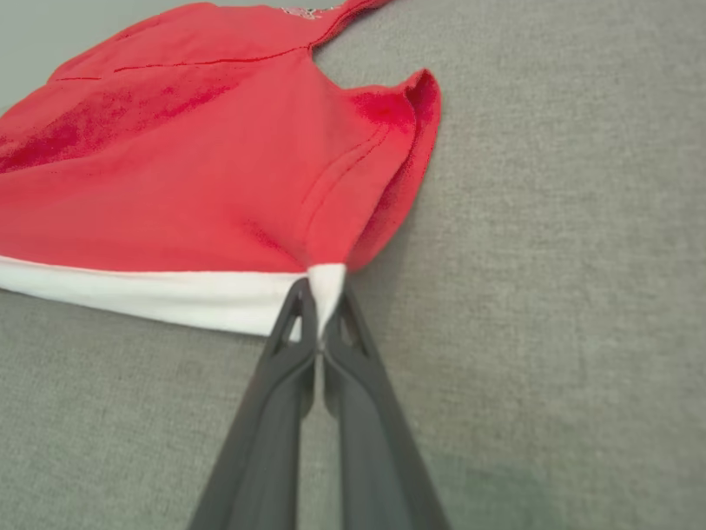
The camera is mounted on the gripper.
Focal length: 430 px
how far away is the spot at <132, 498> from the camera in this shot -> Roughly 14.0 cm.
In terms of distance to the camera, which is greater: the spot at <402, 226> or the spot at <645, 469>? -> The spot at <402, 226>.
Estimate the extra distance from the camera to the spot at <438, 44> compared with the spot at <366, 234>. -> Roughly 6.5 cm.
Give the depth of the spot at <465, 13> relative to the camera. -> Roughly 22.8 cm.
How far are the spot at <366, 234> and the spot at <402, 226> from each other? -> Roughly 1.7 cm.
What's the z-distance of the spot at <214, 225> from the camera? -> Roughly 17.2 cm.
need distance the spot at <132, 498> to the spot at <465, 13> -> Roughly 26.9 cm.
What's the distance between the spot at <214, 225> and the spot at <438, 44>? -> Roughly 14.5 cm.
